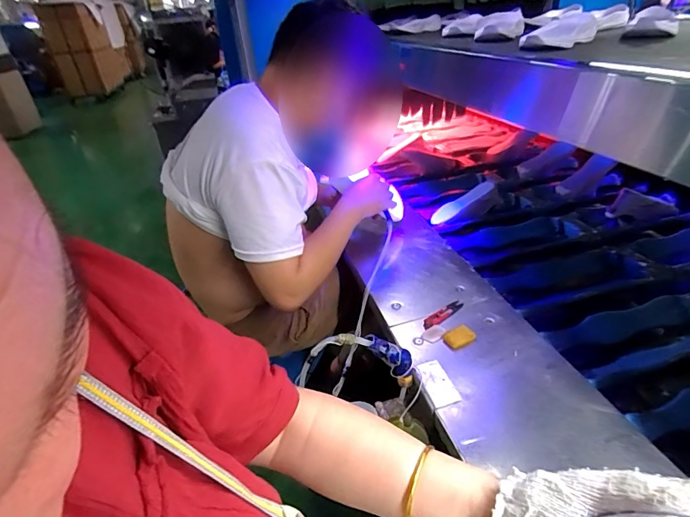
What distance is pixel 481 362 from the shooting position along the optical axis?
67.7cm

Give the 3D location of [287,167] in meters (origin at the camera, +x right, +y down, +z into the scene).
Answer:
(-0.102, -0.163, 0.734)

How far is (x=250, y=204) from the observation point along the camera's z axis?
708 millimetres

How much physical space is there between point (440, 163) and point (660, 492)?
144.9 centimetres

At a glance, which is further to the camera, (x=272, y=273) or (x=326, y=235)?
(x=326, y=235)

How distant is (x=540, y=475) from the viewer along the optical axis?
0.906ft

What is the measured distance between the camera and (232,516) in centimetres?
22.5

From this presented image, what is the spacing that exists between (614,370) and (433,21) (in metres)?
1.36

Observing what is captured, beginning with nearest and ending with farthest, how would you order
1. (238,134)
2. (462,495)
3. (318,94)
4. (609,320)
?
(462,495) < (238,134) < (609,320) < (318,94)

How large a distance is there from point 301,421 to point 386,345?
256 mm

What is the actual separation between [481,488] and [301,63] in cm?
86.9

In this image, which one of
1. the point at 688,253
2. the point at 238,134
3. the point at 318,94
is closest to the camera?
the point at 238,134

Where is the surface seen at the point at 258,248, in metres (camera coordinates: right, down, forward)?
(-0.155, -0.018, 0.734)

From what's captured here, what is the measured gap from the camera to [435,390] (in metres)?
0.64

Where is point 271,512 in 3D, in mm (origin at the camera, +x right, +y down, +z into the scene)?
(-46, 157, 253)

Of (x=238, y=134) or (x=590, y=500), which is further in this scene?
(x=238, y=134)

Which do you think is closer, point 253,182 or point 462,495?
point 462,495

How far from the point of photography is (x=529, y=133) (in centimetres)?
180.7

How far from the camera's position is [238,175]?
70.6cm

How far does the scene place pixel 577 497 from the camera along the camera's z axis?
0.26 meters

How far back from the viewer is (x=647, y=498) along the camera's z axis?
0.23 metres

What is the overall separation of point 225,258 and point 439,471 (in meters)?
0.60

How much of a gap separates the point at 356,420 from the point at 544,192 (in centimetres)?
124.0
